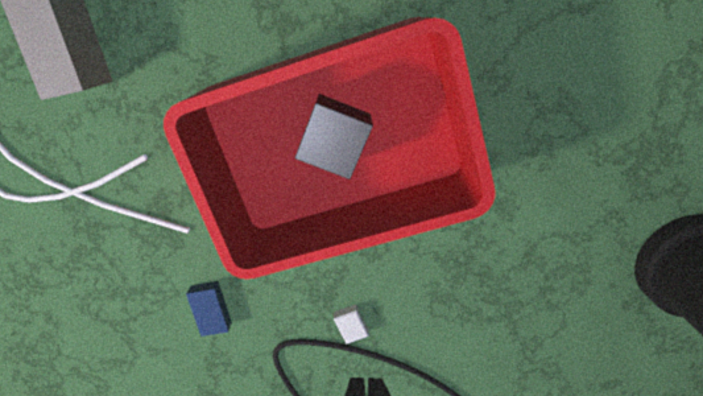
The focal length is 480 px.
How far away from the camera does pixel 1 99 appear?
37.7cm

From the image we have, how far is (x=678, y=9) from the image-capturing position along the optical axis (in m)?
0.36

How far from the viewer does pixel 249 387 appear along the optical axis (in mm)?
484

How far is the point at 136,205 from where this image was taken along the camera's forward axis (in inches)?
16.21

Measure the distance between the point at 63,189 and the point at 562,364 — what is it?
0.48 m

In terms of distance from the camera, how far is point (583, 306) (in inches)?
17.73

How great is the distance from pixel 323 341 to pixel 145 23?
316 millimetres

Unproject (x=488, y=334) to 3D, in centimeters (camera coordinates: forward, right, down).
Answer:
(46.1, 12.7, 12.7)

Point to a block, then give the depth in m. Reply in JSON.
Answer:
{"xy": [351, 324], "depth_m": 0.441}

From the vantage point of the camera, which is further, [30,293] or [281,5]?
[30,293]

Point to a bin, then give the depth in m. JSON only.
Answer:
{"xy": [310, 205], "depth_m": 0.410}

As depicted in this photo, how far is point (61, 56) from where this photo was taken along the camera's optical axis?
321 millimetres

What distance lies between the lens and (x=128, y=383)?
1.581 ft

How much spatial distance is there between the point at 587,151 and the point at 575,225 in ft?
0.21

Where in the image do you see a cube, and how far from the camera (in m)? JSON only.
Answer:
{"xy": [334, 136], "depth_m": 0.343}

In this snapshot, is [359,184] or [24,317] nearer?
[359,184]

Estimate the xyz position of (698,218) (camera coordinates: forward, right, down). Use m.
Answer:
(0.411, 0.283, 0.016)

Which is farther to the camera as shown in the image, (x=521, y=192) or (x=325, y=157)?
(x=521, y=192)

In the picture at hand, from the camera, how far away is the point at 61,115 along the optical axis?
0.38m

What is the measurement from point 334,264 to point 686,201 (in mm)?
298
